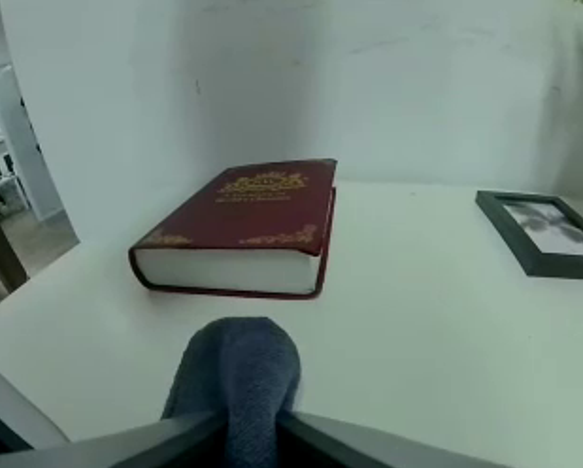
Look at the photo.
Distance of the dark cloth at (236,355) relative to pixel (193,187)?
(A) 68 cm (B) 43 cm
B
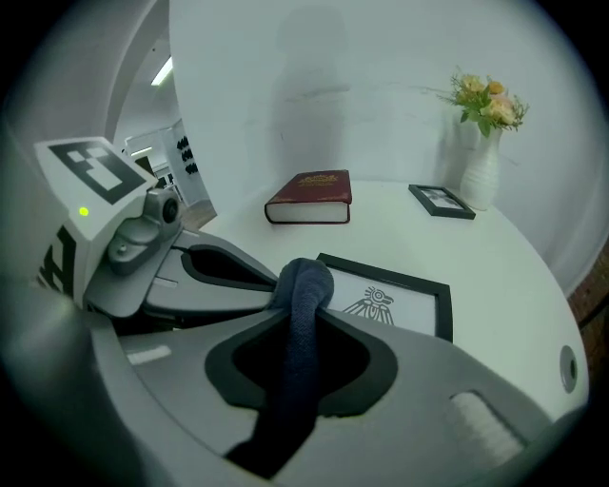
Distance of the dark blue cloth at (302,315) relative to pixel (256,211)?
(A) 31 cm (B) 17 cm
A
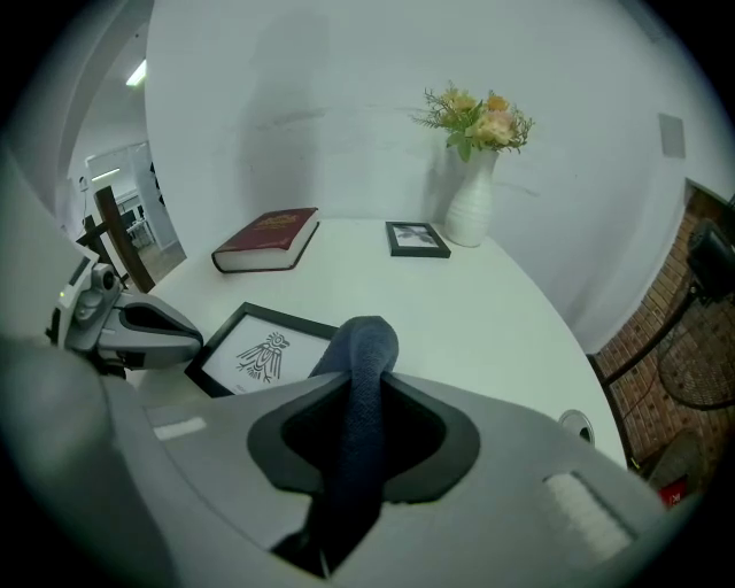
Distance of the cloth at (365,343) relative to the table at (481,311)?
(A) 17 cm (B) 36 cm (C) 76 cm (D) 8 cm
A
